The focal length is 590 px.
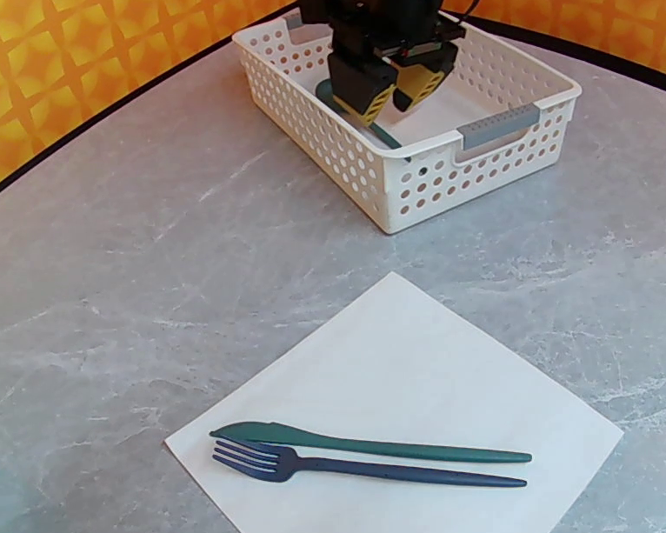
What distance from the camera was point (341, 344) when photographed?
1.243 feet

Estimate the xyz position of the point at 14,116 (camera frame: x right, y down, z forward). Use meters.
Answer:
(-0.354, -0.173, 0.568)

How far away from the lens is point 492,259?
0.422m

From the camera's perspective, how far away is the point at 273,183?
1.671ft

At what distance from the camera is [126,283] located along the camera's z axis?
0.437 meters

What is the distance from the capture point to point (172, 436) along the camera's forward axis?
0.336m

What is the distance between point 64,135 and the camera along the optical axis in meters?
0.633

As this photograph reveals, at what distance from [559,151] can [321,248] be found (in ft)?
0.766

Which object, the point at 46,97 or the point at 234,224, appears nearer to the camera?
the point at 234,224

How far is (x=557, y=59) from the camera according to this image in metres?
0.662

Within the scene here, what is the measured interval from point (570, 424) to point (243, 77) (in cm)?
53.1

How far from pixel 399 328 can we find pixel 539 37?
56.0cm

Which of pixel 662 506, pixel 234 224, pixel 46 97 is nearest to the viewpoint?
pixel 662 506

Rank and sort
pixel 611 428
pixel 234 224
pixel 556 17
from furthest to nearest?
pixel 556 17, pixel 234 224, pixel 611 428

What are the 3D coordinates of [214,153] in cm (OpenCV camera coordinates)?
(-11.4, -11.0, 55.4)

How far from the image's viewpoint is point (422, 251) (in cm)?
43.3

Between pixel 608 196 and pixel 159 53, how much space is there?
56.5 cm

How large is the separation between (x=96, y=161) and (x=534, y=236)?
434 mm

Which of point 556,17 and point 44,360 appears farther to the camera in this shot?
point 556,17

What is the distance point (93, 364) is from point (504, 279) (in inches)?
11.72

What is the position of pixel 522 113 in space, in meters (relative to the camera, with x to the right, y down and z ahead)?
(0.145, -0.116, 0.416)

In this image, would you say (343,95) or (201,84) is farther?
(201,84)

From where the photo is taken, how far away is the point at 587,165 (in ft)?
1.633
